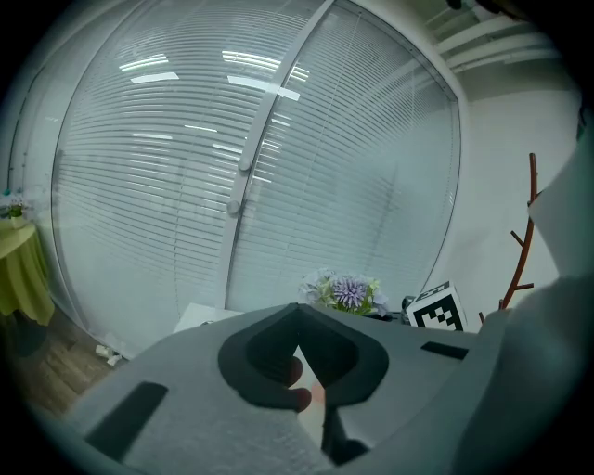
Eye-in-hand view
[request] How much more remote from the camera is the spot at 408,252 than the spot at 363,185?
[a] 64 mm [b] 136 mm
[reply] b
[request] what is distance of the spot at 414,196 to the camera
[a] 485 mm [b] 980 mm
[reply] a
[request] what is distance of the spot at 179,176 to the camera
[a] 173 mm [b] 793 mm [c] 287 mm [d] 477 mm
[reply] c
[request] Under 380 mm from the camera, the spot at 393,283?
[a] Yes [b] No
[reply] b
